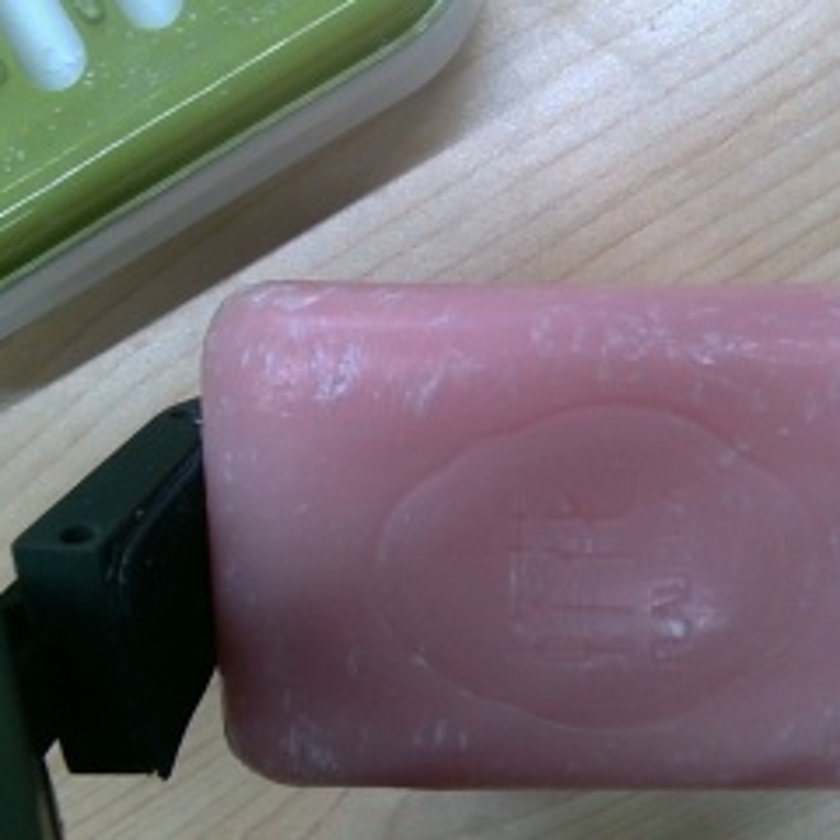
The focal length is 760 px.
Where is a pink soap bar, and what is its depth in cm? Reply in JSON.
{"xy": [600, 505], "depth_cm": 6.7}
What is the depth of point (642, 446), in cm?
6.6
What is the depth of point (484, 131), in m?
0.123
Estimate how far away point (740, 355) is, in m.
0.064
